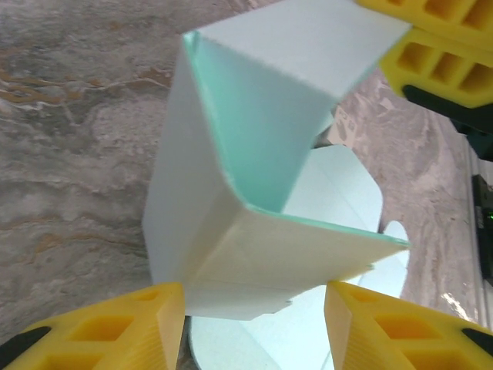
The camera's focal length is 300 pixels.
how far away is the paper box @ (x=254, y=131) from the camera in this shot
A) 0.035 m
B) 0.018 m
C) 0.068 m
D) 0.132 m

C)

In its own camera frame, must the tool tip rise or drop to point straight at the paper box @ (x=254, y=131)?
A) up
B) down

A)

